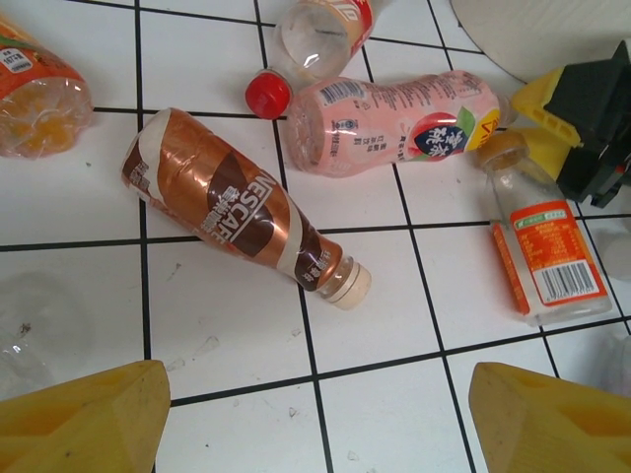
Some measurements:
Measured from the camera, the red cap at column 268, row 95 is 28 cm away.
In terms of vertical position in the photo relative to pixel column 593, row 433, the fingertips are further up.
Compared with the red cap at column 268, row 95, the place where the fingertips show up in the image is lower.
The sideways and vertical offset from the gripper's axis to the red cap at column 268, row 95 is 3 cm to the left and 4 cm up.
